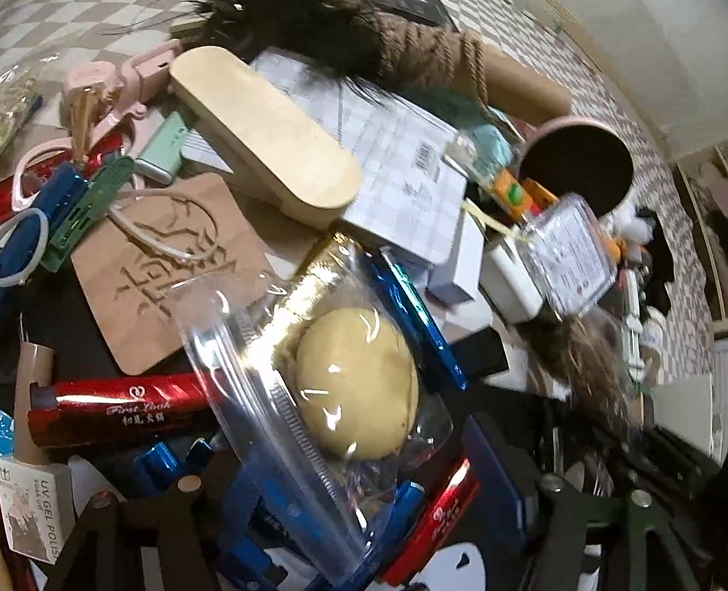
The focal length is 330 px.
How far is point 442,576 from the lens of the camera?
5.19 inches

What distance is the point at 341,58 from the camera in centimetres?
16.5

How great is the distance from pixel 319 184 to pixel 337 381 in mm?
79

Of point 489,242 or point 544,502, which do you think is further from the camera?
point 489,242

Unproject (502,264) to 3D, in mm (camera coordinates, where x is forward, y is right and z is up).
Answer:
(186, 83, 20)

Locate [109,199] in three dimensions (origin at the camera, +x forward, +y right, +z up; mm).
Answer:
(94, -96, 39)

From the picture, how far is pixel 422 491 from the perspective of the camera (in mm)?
134

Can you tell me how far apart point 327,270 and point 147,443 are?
0.11 meters

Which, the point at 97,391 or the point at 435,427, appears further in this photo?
the point at 435,427

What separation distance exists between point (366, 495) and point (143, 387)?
0.10 m

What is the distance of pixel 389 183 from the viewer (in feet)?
0.53

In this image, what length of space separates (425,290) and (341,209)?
69 millimetres

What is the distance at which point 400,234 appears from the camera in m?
0.16

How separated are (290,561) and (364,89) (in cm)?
25.0

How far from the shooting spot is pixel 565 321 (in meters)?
0.20

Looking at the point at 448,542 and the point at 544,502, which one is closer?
the point at 544,502

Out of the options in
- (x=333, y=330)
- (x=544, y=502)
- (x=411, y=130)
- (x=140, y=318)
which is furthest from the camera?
(x=411, y=130)

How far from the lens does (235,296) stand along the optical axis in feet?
0.40

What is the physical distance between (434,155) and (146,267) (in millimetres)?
159

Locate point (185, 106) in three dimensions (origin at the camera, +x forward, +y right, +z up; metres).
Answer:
(0.133, -0.092, 0.101)

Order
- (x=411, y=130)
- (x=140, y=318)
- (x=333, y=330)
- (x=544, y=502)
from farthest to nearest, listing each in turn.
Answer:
(x=411, y=130)
(x=333, y=330)
(x=140, y=318)
(x=544, y=502)

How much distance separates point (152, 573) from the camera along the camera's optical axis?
78mm

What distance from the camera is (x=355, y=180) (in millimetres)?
136
